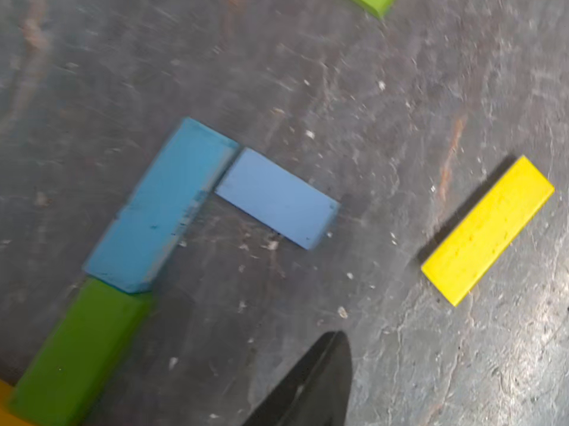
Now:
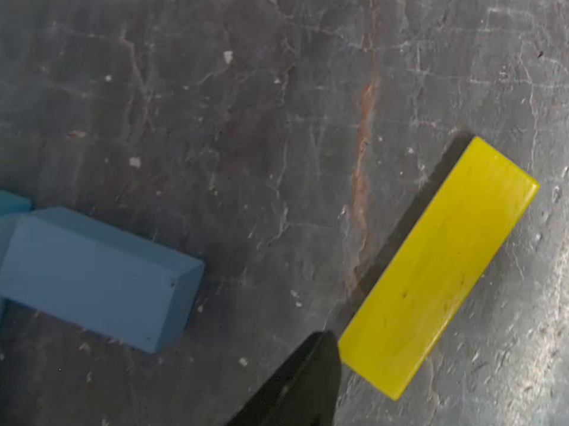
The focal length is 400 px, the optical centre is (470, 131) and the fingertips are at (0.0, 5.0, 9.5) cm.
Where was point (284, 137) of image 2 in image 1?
[405, 138]
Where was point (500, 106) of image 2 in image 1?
[533, 145]
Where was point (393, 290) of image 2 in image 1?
[464, 235]
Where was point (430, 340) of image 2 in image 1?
[478, 274]
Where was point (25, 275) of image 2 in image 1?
[238, 184]
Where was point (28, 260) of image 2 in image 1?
[243, 175]
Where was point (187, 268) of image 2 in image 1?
[333, 203]
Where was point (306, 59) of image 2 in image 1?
[427, 97]
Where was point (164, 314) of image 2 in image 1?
[321, 225]
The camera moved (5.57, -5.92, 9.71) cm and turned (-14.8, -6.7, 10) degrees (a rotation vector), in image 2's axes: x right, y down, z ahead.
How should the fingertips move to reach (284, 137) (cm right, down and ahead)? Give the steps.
Match in image 1: (405, 138)
Lens distortion: small
With the camera's turn undone = (405, 138) rotated by (14.8, 6.7, -10) degrees = (444, 41)
Parallax in x = 444 − 284 = 160 px
Pixels from centre = 444 − 470 = -26 px
Depth = (focal length × move right − pixels from centre × move ahead) ÷ parallax = (400 × 5.57 − (-26) × 9.71) ÷ 160 = (2228 − (-252.46)) ÷ 160 = 2480.46 ÷ 160 = 15.5 cm
Right of the camera = (x − centre x) × depth ÷ focal length = (284 − 470) × 15.5 ÷ 400 = -7.2 cm
Down from the camera = (y − centre y) × depth ÷ focal length = (137 − 131) × 15.5 ÷ 400 = 0.2 cm
Offset = (right, down, depth) − fingertips = (-7.2, 0.2, 15.5) − (0.0, 5.0, 9.5) = (-7.2, -4.8, 6.0) cm
Between the fingers? no
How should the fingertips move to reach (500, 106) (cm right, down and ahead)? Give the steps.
Match in image 1: (533, 145)
Lens distortion: small
With the camera's turn undone = (533, 145) rotated by (14.8, 6.7, -10) degrees = (577, 23)
Parallax in y = 23 − 106 = -83 px
Pixels from centre = 23 − 131 = -108 px
Depth = (focal length × move down − pixels from centre × move ahead) ÷ parallax = (400 × (-5.92) − (-108) × 9.71) ÷ (-83) = (-2368 − (-1048.68)) ÷ (-83) = -1319.32 ÷ (-83) = 15.9 cm
Right of the camera = (x − centre x) × depth ÷ focal length = (500 − 470) × 15.9 ÷ 400 = 1.2 cm
Down from the camera = (y − centre y) × depth ÷ focal length = (106 − 131) × 15.9 ÷ 400 = -1.0 cm
Offset = (right, down, depth) − fingertips = (1.2, -1.0, 15.9) − (0.0, 5.0, 9.5) = (1.2, -6.0, 6.4) cm
Between the fingers? no
